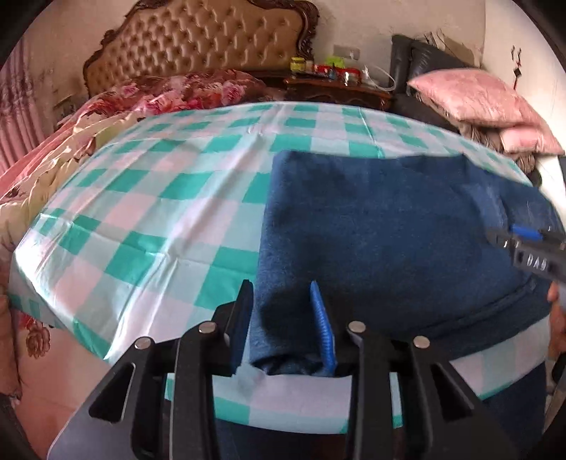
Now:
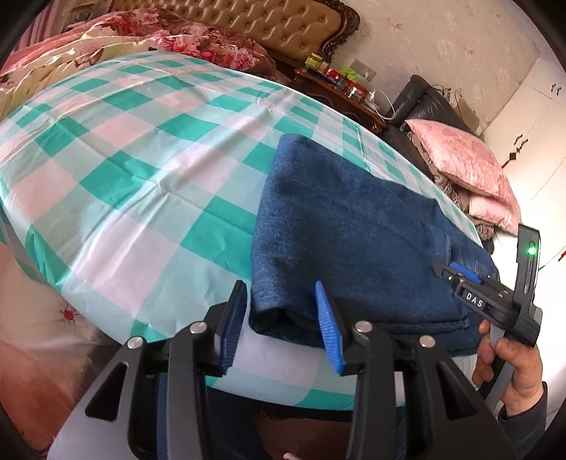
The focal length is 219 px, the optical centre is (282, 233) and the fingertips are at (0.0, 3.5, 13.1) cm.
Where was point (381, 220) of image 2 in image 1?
[404, 206]
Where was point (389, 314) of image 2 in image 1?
[430, 316]
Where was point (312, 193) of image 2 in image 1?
[313, 209]
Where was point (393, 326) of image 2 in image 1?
[440, 327]
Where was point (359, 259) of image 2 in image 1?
[384, 264]
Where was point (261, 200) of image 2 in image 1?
[261, 239]
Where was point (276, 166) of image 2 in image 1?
[270, 194]
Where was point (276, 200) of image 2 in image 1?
[272, 236]
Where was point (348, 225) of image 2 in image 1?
[364, 228]
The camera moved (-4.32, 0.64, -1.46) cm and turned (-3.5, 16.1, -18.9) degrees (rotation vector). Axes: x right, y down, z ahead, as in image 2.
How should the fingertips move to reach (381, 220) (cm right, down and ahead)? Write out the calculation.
In image 1: (404, 206)
Lens distortion: too large to triangulate
Depth ≈ 22.3 cm
Right of the camera ≈ 10.9 cm
Down from the camera ≈ -1.4 cm
Offset = (right, down, depth) − fingertips = (10.9, -1.4, 22.3) − (0.0, 3.5, 13.1) = (10.9, -4.9, 9.2) cm
If I closed now, would that point be between the fingertips? no
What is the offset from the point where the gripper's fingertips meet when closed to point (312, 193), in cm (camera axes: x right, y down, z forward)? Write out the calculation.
In image 1: (313, 209)
Lens distortion: small
Corrected for the turn = (313, 209) rotated by (3.5, -16.1, 18.9) degrees = (261, 197)
Disparity in x = 261 − 312 = -51 px
Pixels from centre = 261 − 282 = -21 px
Depth = (focal length × move right − pixels from centre × move ahead) / disparity = (219 × (-4.32) − (-21) × (-1.46)) / (-51) = (-946.08 − 30.66) / (-51) = -976.74 / (-51) = 19.2 cm
Right of the camera = (x − centre x) × depth / focal length = (312 − 282) × 19.2 / 219 = 2.6 cm
Down from the camera = (y − centre y) × depth / focal length = (193 − 233) × 19.2 / 219 = -3.5 cm
Offset = (right, down, depth) − fingertips = (2.6, -3.5, 19.2) − (0.0, 3.5, 13.1) = (2.6, -7.0, 6.1) cm
If I closed now, would that point be between the fingertips? no
